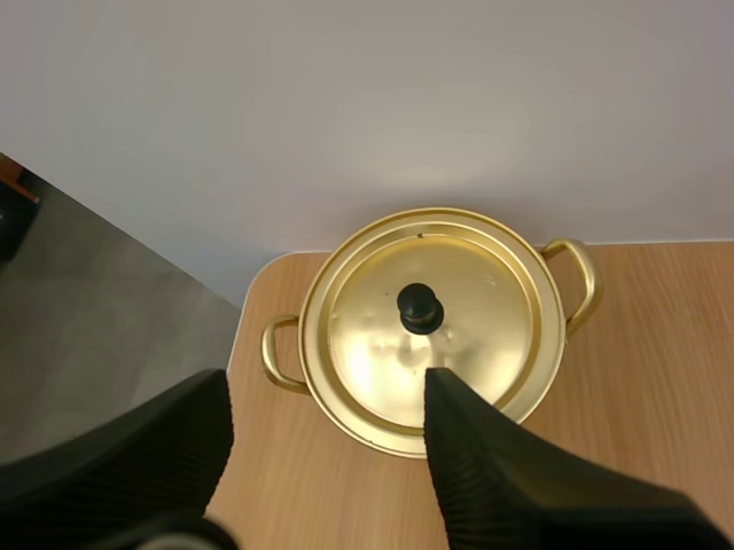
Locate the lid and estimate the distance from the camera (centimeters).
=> (477, 304), 28.3 cm
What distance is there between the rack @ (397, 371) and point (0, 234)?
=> No rack in view, so I can't say.
